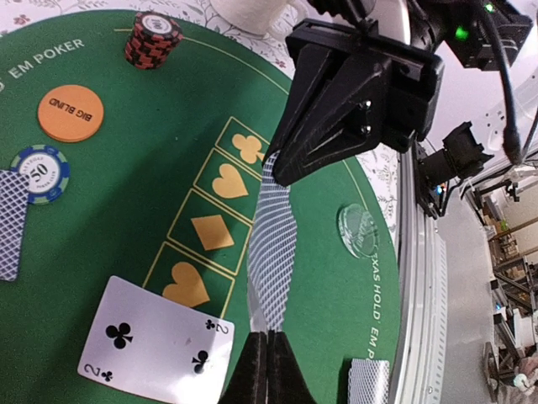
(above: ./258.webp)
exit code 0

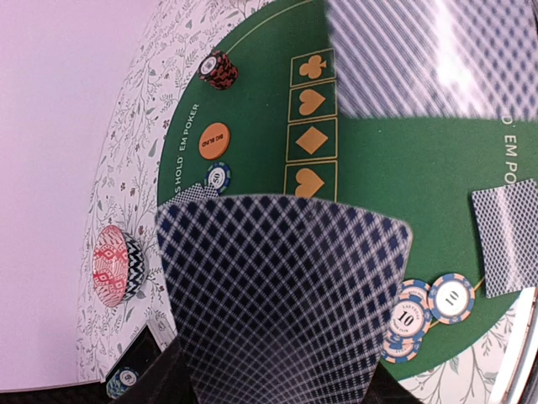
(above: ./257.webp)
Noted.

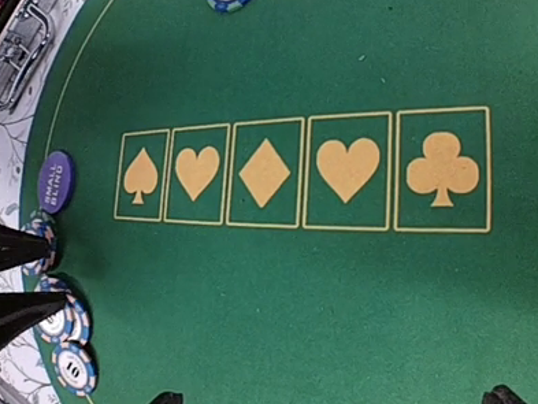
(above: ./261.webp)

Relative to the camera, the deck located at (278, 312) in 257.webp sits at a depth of 2.6 inches.
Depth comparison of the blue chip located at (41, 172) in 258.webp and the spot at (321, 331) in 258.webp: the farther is the spot at (321, 331) in 258.webp.
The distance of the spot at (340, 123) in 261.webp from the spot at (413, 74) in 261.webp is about 1.7 inches.
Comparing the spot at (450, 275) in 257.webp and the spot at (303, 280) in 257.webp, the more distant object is the spot at (450, 275) in 257.webp.
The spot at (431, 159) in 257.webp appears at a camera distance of 8.5 inches.
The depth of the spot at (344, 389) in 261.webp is 8.1 inches.
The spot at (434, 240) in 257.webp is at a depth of 8.0 inches.
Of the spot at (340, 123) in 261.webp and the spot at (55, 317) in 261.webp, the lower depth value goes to the spot at (340, 123) in 261.webp.
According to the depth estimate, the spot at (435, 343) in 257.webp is 7.3 inches from the camera.
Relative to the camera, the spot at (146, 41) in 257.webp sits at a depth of 21.9 inches.
